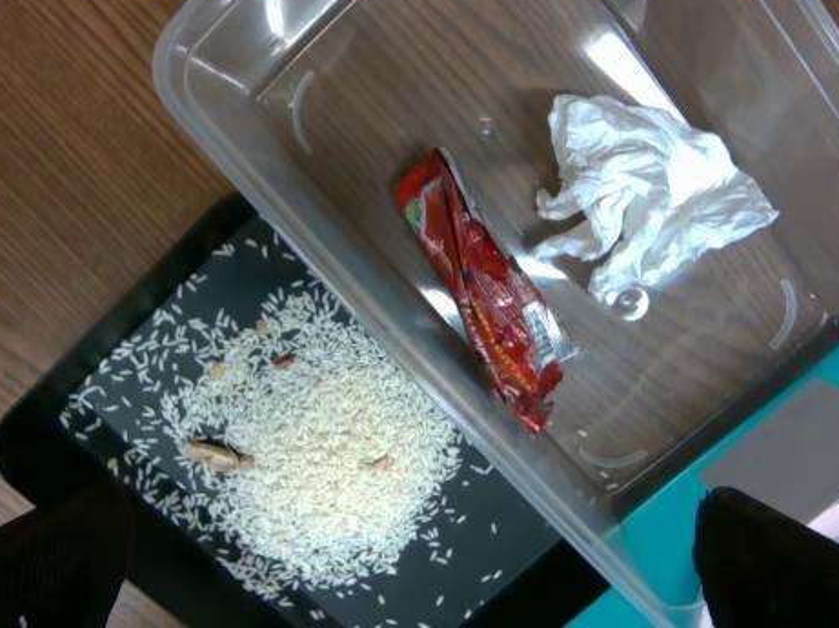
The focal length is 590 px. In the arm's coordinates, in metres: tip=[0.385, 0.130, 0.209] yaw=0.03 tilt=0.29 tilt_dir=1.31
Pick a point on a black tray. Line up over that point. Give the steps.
Black tray: at (546, 588)
Spot straight below the gripper: (388, 335)
Error right in the image ≈ 0.091 m
Error up in the image ≈ -0.168 m
Image right, in the arm's axes = (cos(yaw), sin(yaw)) = (cos(0.03), sin(0.03)) = (1.000, 0.030)
Image up, in the arm's axes = (-sin(yaw), cos(yaw)) = (-0.030, 1.000)
Move = error right · image right + error up · image up = 0.091 · (1.000, 0.030) + (-0.168) · (-0.030, 1.000) = (0.096, -0.165) m
Target = tip + move = (0.385, 0.130) + (0.096, -0.165) = (0.481, -0.035) m
Length of the move = √(0.096² + (-0.165)²) = 0.191 m
Already lined up (within 0.02 m)? 0.191 ≥ 0.02, so no
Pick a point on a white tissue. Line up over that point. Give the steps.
White tissue: at (659, 190)
Spot straight below the gripper: (388, 335)
Error right in the image ≈ 0.114 m
Error up in the image ≈ 0.053 m
Image right, in the arm's axes = (cos(yaw), sin(yaw)) = (cos(0.03), sin(0.03)) = (1.000, 0.030)
Image up, in the arm's axes = (-sin(yaw), cos(yaw)) = (-0.030, 1.000)
Move = error right · image right + error up · image up = 0.114 · (1.000, 0.030) + 0.053 · (-0.030, 1.000) = (0.112, 0.056) m
Target = tip + move = (0.385, 0.130) + (0.112, 0.056) = (0.497, 0.186) m
Length of the move = √(0.112² + 0.056²) = 0.125 m
Already lined up (within 0.02 m)? 0.125 ≥ 0.02, so no
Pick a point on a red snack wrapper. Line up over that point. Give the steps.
Red snack wrapper: at (521, 344)
Spot straight below the gripper: (388, 335)
Error right in the image ≈ 0.065 m
Error up in the image ≈ -0.021 m
Image right, in the arm's axes = (cos(yaw), sin(yaw)) = (cos(0.03), sin(0.03)) = (1.000, 0.030)
Image up, in the arm's axes = (-sin(yaw), cos(yaw)) = (-0.030, 1.000)
Move = error right · image right + error up · image up = 0.065 · (1.000, 0.030) + (-0.021) · (-0.030, 1.000) = (0.066, -0.019) m
Target = tip + move = (0.385, 0.130) + (0.066, -0.019) = (0.451, 0.111) m
Length of the move = √(0.066² + (-0.019)²) = 0.069 m
Already lined up (within 0.02 m)? 0.069 ≥ 0.02, so no
